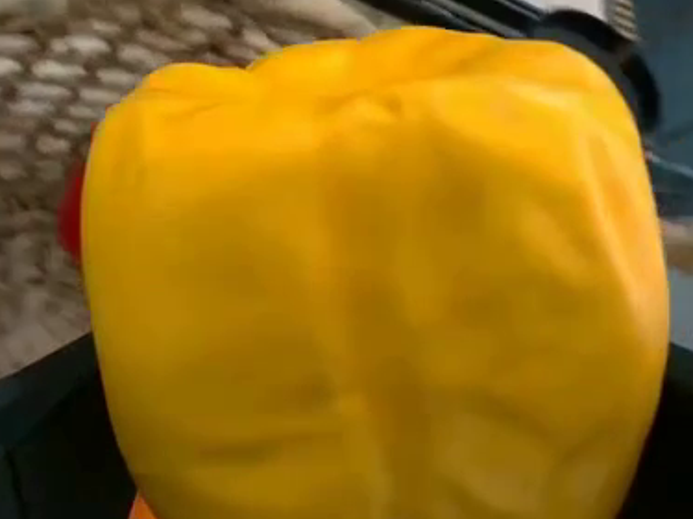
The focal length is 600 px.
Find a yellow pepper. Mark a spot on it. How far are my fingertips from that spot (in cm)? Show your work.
Where the fingertips would meet: at (365, 319), depth: about 10.9 cm
Yellow pepper: at (368, 277), depth: about 6.5 cm
Forward = object depth - fingertip depth = 6.5 - 10.9 = -4.4 cm
Right of the fingertips: about -0.4 cm
Down from the fingertips: about -1.2 cm
Distance = sqrt(forward^2 + right^2 + down^2) = sqrt((-4.4)^2 + (-0.4)^2 + (-1.2)^2) = 4.6 cm
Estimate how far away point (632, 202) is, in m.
0.068
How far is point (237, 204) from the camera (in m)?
0.063
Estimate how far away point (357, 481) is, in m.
0.066
